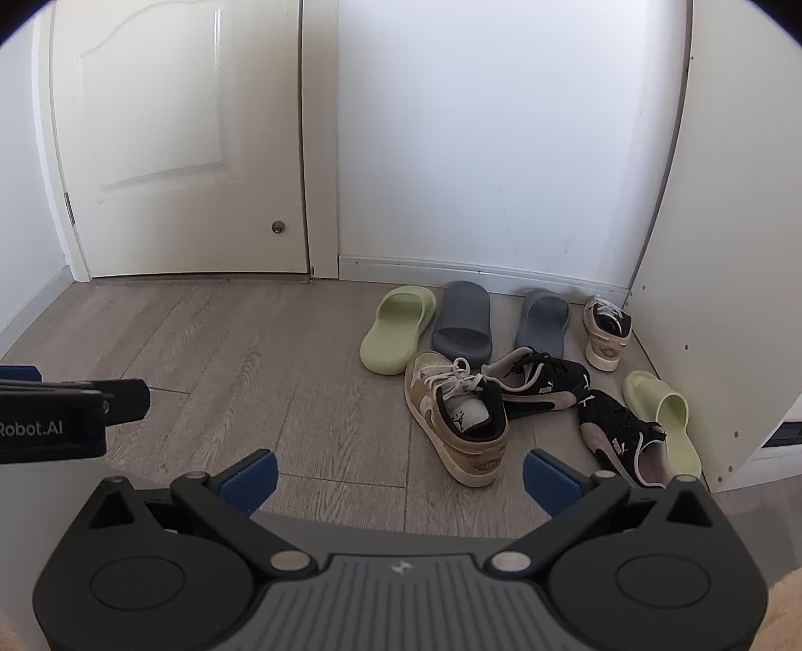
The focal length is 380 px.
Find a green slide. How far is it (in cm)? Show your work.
Position in the image: (399, 328)
Edges: (374, 318), (419, 339)
Apparent size = √((419 - 374)² + (339 - 318)²) = 50 px
Actual size ≈ 9.7 cm
Distance from the camera = focal length × actual size / apparent size = 380 × 9.7 / 50 = 73.7 cm
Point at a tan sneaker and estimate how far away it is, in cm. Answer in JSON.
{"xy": [459, 418], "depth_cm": 47.2}
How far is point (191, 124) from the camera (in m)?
0.592
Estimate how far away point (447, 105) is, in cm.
58.4
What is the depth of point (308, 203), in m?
0.732
